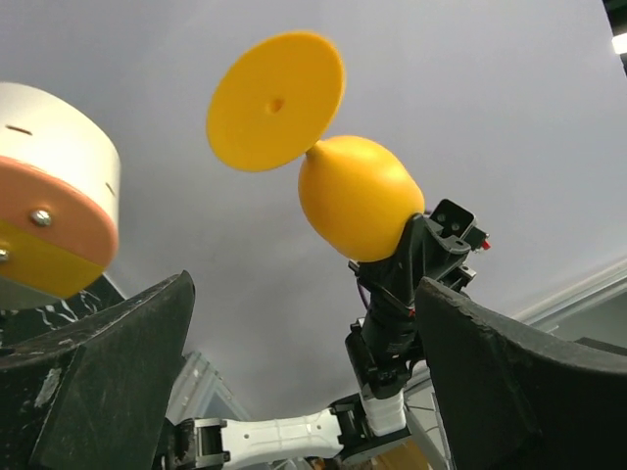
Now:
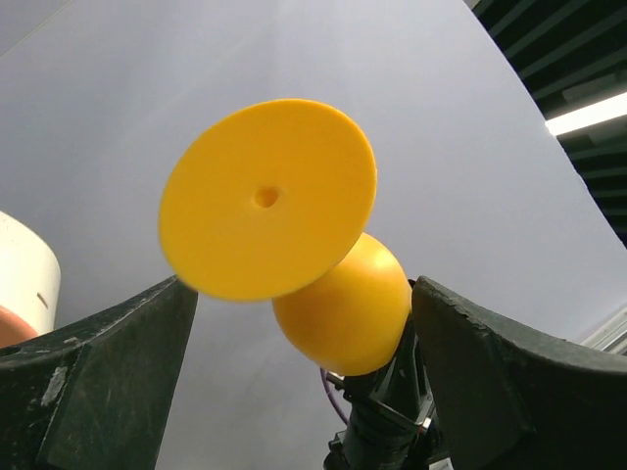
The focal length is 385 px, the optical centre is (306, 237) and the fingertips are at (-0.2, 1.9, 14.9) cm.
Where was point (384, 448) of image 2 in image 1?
[393, 331]
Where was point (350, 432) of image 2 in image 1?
[367, 316]
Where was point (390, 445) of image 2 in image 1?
[399, 328]
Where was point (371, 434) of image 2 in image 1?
[381, 317]
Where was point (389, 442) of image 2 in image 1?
[399, 326]
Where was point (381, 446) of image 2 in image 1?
[390, 328]
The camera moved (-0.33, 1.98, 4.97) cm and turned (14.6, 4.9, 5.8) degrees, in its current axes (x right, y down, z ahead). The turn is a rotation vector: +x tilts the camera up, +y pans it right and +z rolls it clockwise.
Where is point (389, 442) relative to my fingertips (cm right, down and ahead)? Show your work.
Match in image 1: (399, 326)
Lens distortion: too large to triangulate
Depth by eye ≈ 30.7 cm
Right of the camera ≈ 6.7 cm
Down from the camera ≈ 16.5 cm
Offset = (right, down, depth) - fingertips = (6.7, 16.5, 30.7) - (-0.2, 1.9, 14.9) = (6.9, 14.6, 15.8) cm
Between the fingers? no
